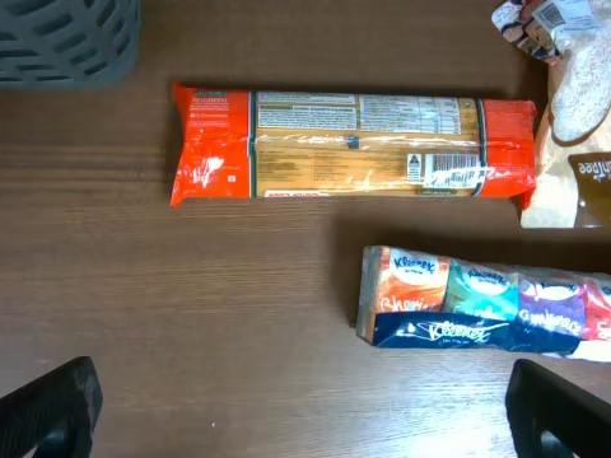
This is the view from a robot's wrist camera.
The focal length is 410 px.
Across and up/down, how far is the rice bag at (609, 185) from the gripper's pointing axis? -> 10.5 inches to the right, 1.7 inches down
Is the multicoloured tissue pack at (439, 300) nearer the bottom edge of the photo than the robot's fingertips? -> No
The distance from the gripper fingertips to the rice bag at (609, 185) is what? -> About 15.2 inches
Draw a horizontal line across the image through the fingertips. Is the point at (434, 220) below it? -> No
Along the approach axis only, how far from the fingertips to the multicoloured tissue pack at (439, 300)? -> About 6.8 inches
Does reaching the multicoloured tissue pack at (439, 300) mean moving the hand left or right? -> Right
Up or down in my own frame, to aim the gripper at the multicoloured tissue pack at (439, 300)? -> Down
